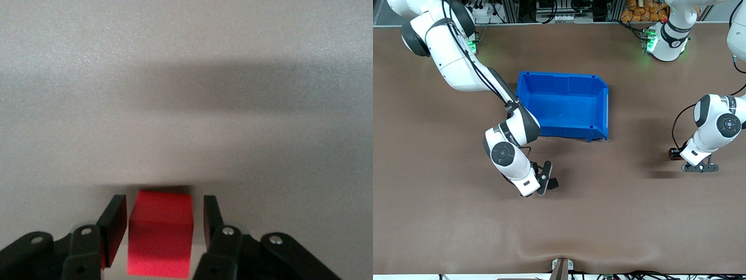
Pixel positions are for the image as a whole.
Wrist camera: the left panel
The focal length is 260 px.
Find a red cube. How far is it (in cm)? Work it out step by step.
Pixel: (161, 233)
Edge pixels: (128, 231), (192, 236)
Apparent size = √((192 - 128)² + (236 - 231)²) = 64 px
True size ≈ 3.4 cm
Distance = focal length · true size / apparent size = 260 · 3.4 / 64 = 13.8 cm
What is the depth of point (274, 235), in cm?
10.9
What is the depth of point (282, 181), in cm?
16.4
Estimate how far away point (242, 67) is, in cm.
15.1
